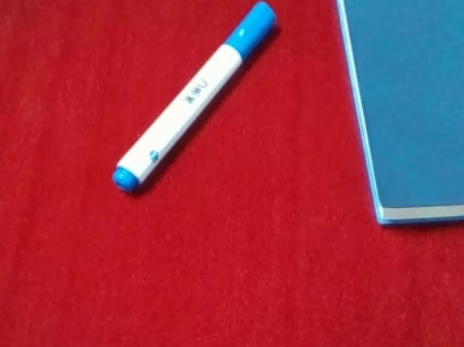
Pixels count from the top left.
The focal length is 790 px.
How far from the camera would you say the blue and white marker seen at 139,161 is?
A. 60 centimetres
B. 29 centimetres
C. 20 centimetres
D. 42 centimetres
D.
